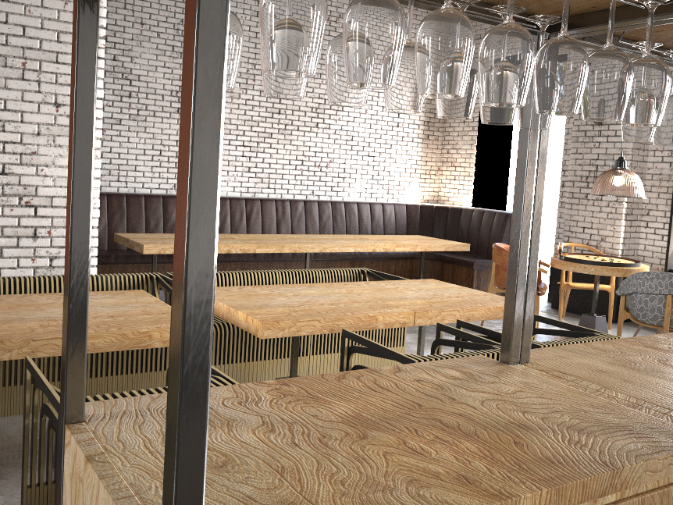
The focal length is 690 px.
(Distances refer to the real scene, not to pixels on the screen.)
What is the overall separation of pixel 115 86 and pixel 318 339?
187 inches

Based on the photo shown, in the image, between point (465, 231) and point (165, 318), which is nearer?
point (165, 318)

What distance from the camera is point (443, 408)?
5.03 ft

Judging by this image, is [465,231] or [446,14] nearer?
[446,14]

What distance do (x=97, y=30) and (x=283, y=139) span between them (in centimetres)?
839

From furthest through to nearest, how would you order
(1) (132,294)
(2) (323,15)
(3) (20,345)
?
(1) (132,294) → (3) (20,345) → (2) (323,15)

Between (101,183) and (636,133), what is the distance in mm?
7342

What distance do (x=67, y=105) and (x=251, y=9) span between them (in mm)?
4992

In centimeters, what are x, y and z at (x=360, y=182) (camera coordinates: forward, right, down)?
(1032, 35, -105)

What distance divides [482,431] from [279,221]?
776 cm

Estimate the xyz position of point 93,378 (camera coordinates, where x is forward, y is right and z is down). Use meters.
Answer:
(4.28, -1.51, 0.78)

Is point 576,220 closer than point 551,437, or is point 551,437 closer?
point 551,437

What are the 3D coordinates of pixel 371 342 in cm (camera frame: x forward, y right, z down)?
(343, 17, 44)

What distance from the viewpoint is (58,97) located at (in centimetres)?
455

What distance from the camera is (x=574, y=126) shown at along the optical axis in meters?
8.57

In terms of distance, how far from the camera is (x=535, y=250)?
1935 mm

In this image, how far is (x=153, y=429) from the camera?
1.30m

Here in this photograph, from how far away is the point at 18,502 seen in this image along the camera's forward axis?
10.1ft

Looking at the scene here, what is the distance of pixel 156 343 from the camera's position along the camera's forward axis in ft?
10.6

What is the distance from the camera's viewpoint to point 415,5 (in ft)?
5.19

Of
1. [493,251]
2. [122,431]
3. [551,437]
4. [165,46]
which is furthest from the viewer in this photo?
[165,46]

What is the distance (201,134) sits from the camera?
0.76 meters

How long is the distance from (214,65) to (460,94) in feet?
1.72
